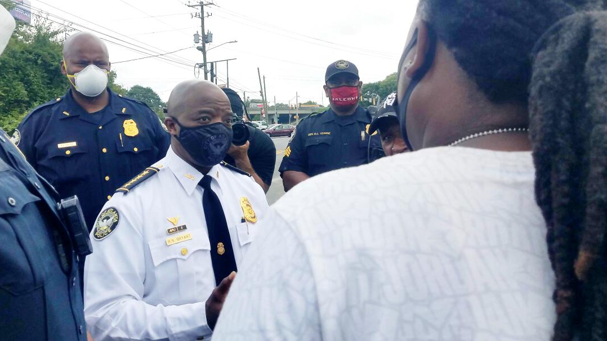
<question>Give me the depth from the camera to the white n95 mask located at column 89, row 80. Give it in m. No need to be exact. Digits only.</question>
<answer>1.8</answer>
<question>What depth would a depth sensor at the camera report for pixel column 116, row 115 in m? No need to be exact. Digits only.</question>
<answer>1.8</answer>
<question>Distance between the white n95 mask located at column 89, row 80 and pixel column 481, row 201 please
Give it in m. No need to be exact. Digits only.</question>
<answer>1.4</answer>
